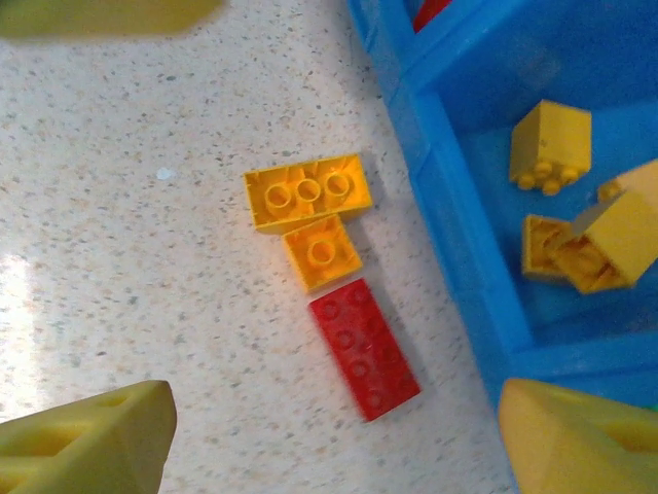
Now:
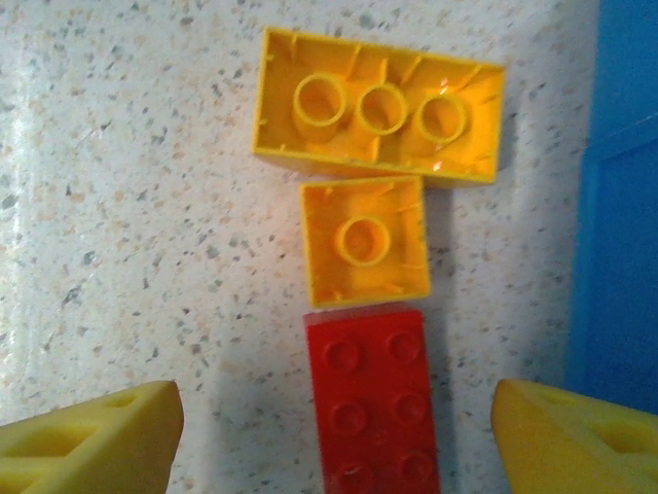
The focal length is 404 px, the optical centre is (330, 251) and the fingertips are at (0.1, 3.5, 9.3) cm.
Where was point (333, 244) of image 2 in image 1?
[308, 259]
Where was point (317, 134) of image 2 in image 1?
[282, 212]
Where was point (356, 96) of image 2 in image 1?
[293, 188]
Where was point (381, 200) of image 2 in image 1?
[325, 233]
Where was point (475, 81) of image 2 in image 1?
[347, 163]
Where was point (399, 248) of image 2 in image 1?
[340, 251]
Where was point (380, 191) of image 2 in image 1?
[323, 229]
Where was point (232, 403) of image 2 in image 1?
[284, 369]
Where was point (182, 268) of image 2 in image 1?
[233, 304]
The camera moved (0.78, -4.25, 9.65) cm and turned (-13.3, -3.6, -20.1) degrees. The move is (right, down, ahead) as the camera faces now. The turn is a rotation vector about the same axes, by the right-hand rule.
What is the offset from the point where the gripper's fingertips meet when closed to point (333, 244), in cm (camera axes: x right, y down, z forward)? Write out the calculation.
In image 1: (308, 259)
Lens distortion: small
Corrected for the turn = (308, 259) rotated by (13.3, 3.6, 20.1) degrees = (348, 162)
Parallax in y = 162 - 244 = -82 px
Pixels from centre = 162 - 251 = -89 px
Depth = (focal length × move down - pixels from centre × move ahead) / parallax = (404 × (-4.25) - (-89) × 9.65) / (-82) = (-1717 - (-858.85)) / (-82) = -858.15 / (-82) = 10.5 cm
Right of the camera = (x - centre x) × depth / focal length = (333 - 330) × 10.5 / 404 = 0.1 cm
Down from the camera = (y - centre y) × depth / focal length = (244 - 251) × 10.5 / 404 = -0.2 cm
From the fingertips = (right, down, depth) - fingertips = (0.1, -0.2, 10.5) - (0.1, 3.5, 9.3) = (0.0, -3.7, 1.2) cm
Would closing now pinch that exact spot? no
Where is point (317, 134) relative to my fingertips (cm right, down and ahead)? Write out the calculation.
In image 1: (282, 212)
Lens distortion: small
Corrected for the turn = (282, 212) rotated by (13.3, 3.6, 20.1) degrees = (339, 105)
Parallax in y = 105 - 134 = -29 px
Pixels from centre = 105 - 251 = -146 px
Depth = (focal length × move down - pixels from centre × move ahead) / parallax = (404 × (-4.25) - (-146) × 9.65) / (-29) = (-1717 - (-1408.9)) / (-29) = -308.1 / (-29) = 10.6 cm
Right of the camera = (x - centre x) × depth / focal length = (317 - 330) × 10.6 / 404 = -0.3 cm
Down from the camera = (y - centre y) × depth / focal length = (134 - 251) × 10.6 / 404 = -3.1 cm
From the fingertips = (right, down, depth) - fingertips = (-0.3, -3.1, 10.6) - (0.1, 3.5, 9.3) = (-0.4, -6.6, 1.3) cm
Would closing now pinch that exact spot? no
